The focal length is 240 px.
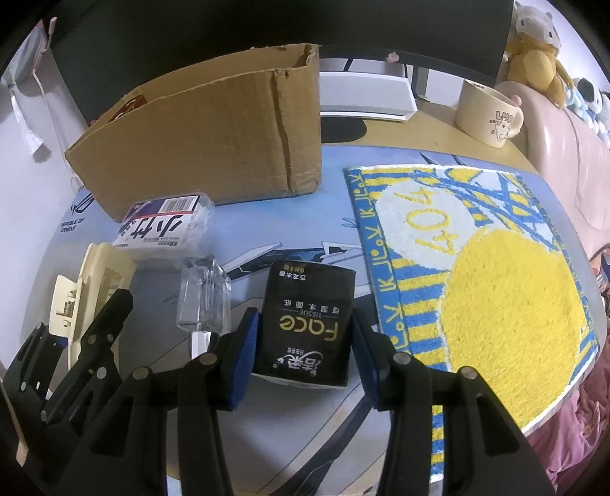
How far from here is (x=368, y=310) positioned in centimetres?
13.4

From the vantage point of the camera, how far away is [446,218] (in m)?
0.165

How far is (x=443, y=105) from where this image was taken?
32.3cm

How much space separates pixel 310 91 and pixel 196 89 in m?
0.065

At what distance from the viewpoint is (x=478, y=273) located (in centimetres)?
13.7

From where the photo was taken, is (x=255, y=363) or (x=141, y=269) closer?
(x=255, y=363)

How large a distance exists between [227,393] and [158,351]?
0.098 m

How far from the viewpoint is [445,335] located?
0.385ft

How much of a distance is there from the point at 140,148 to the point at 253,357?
153 mm

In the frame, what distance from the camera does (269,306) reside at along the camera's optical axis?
0.116 m

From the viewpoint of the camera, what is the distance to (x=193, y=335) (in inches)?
4.32

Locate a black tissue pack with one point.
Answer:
[305, 324]

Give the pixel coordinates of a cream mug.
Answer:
[487, 114]

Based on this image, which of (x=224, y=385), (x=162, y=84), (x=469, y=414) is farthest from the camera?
(x=162, y=84)

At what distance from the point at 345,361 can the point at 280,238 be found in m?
0.097

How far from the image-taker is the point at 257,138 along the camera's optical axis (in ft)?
0.430

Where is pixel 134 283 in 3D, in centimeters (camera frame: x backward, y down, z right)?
(-15.5, 2.4, -13.9)

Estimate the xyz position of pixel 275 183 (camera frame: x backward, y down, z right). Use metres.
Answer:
(-0.167, -0.051, -0.021)

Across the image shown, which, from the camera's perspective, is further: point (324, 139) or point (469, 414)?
point (324, 139)
